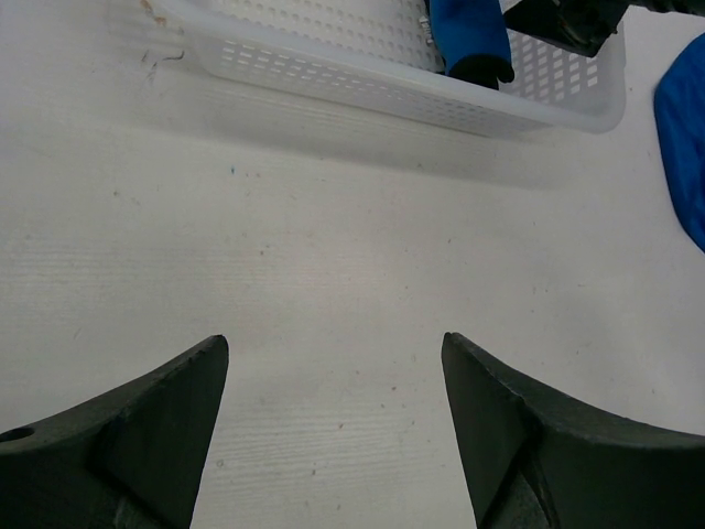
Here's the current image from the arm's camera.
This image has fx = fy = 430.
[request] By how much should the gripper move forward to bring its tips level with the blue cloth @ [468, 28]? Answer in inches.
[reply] 11.6 inches
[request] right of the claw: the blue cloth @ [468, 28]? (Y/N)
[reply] Y
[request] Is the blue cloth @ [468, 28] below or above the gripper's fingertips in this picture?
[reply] above
